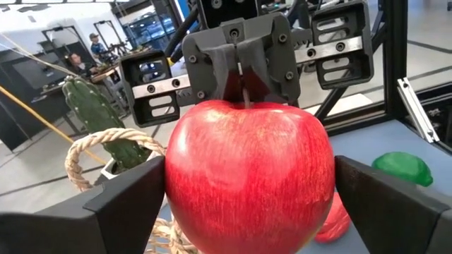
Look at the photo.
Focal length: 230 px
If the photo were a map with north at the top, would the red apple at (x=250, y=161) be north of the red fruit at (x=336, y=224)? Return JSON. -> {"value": "yes"}
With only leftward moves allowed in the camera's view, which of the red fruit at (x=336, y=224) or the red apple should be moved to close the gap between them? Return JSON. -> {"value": "the red fruit"}
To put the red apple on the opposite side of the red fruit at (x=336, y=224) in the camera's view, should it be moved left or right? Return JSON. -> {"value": "right"}
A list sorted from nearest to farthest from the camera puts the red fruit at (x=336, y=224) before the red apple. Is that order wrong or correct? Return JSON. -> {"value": "wrong"}
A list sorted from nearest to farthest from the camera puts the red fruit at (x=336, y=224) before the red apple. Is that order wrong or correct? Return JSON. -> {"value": "wrong"}
